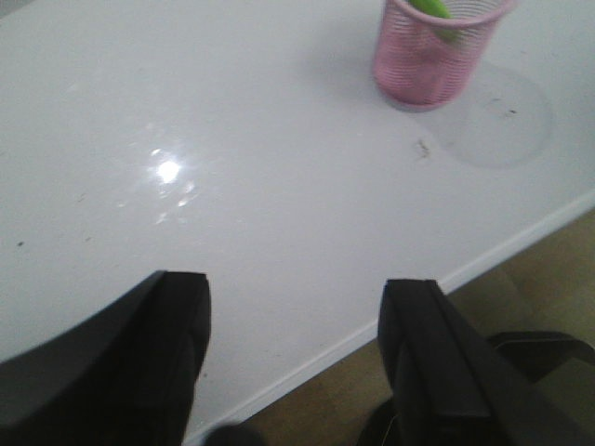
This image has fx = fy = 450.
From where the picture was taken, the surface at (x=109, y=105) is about 38.7 cm away.
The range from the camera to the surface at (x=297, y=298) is 31.9 cm.
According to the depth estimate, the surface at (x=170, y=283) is 10.9 cm from the camera.
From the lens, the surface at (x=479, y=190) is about 33.6 cm away.
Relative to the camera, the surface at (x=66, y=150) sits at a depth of 37.5 cm.
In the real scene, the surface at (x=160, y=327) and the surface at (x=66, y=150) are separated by 33.2 cm, point to point.
